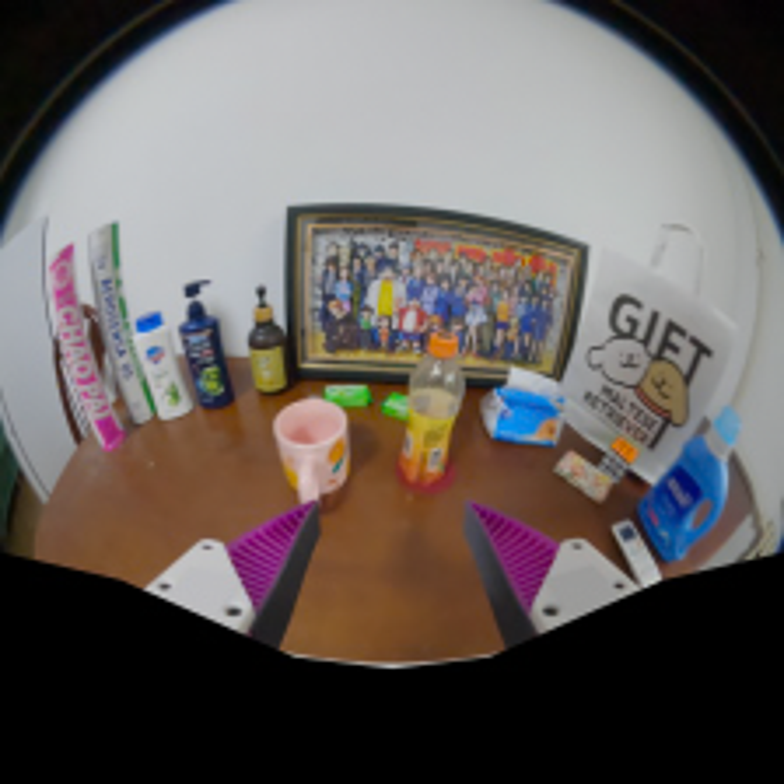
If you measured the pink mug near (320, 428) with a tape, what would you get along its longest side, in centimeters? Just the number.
12.8
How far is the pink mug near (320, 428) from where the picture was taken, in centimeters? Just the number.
43.1
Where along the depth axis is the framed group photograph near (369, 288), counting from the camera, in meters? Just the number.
0.561
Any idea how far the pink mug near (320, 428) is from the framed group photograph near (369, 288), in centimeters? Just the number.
28.7
